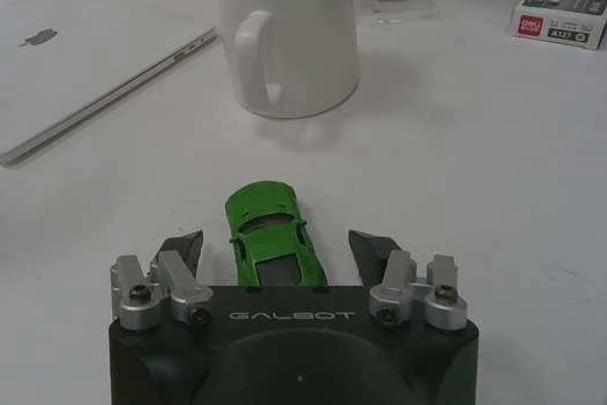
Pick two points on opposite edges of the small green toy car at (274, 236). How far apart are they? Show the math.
True size ≈ 3.6 cm
Edge pixels: (233, 245), (307, 230)
Size in the image = √((307 − 233)² + (245 − 230)²) = 76 px
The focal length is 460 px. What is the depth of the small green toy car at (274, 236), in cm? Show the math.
Distance = focal length × true size ÷ size in the image = 460 × 3.6 ÷ 76 = 21.8 cm
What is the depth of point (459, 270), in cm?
20.6
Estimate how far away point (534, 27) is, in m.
0.329
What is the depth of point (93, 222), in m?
0.264
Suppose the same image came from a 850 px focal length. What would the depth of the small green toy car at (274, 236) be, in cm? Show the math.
Distance = focal length × true size ÷ size in the image = 850 × 3.6 ÷ 76 = 40.3 cm
